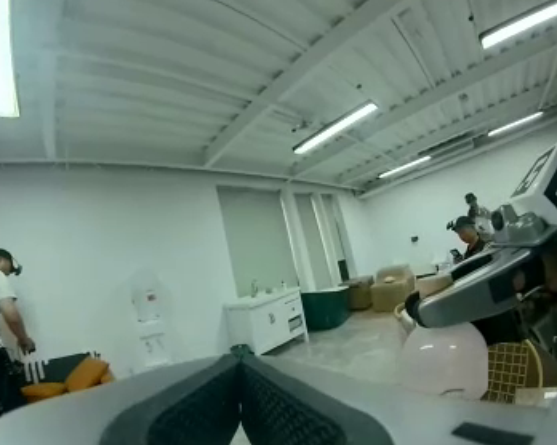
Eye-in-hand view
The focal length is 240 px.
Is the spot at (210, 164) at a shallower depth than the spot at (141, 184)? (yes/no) No
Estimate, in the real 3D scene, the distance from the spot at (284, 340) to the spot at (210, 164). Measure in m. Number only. 2.57
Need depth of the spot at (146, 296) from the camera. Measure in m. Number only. 2.12
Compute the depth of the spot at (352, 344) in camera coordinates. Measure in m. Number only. 2.85
